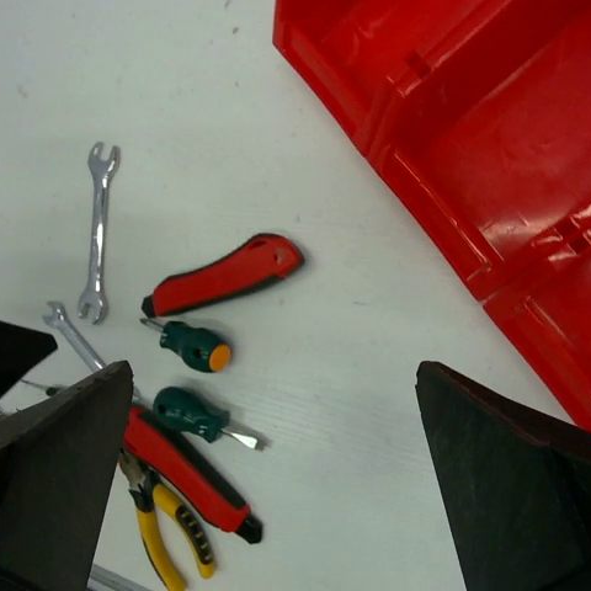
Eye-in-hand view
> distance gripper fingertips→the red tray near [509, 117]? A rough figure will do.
26 centimeters
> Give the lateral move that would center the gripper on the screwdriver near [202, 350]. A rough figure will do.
Left 5 centimeters
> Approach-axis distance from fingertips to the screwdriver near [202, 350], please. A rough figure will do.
13 centimeters
